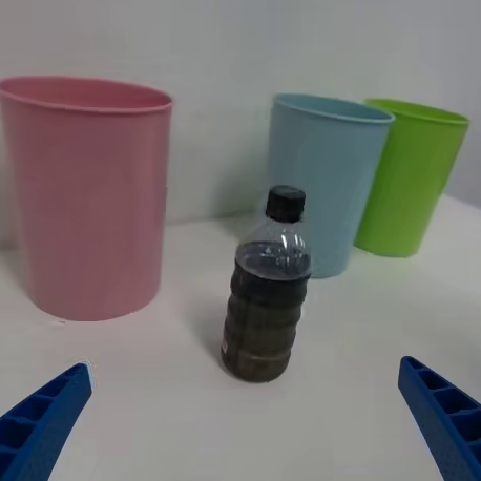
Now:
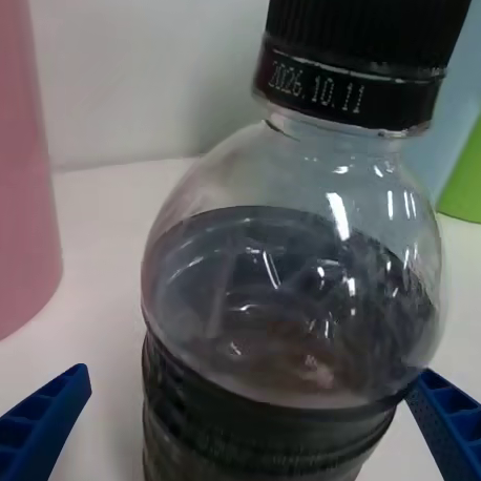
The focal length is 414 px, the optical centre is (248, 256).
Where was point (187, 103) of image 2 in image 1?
[212, 189]
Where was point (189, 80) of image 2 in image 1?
[214, 176]
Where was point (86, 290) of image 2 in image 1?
[174, 288]
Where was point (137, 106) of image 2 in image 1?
[184, 192]
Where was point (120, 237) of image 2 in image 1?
[183, 264]
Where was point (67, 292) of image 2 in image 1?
[165, 289]
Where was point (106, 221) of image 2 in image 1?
[174, 256]
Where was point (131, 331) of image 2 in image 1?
[200, 304]
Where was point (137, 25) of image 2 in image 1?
[188, 151]
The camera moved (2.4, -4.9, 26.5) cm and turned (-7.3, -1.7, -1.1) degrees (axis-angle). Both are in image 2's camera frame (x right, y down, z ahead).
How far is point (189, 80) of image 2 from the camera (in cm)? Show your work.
Match in image 1: (214, 176)
Lens distortion: small
Corrected for the turn = (214, 176) rotated by (7.3, 1.7, 1.1) degrees = (228, 119)
Shift in x = 228 - 189 = 39 px
Pixels from centre = 228 - 248 = -20 px
Depth = (focal length * move right - pixels from centre * move ahead) / shift = (414 * 2.4 - (-20) * 26.5) / 39 = (993.6 - (-530)) / 39 = 1523.6 / 39 = 39.1 cm
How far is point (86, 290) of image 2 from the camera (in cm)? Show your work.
Match in image 1: (174, 288)
Lens distortion: small
Corrected for the turn = (174, 288) rotated by (7.3, 1.7, 1.1) degrees = (187, 234)
Shift in x = 187 - 86 = 101 px
Pixels from centre = 187 - 248 = -61 px
Depth = (focal length * move right - pixels from centre * move ahead) / shift = (414 * 2.4 - (-61) * 26.5) / 101 = (993.6 - (-1616.5)) / 101 = 2610.1 / 101 = 25.8 cm
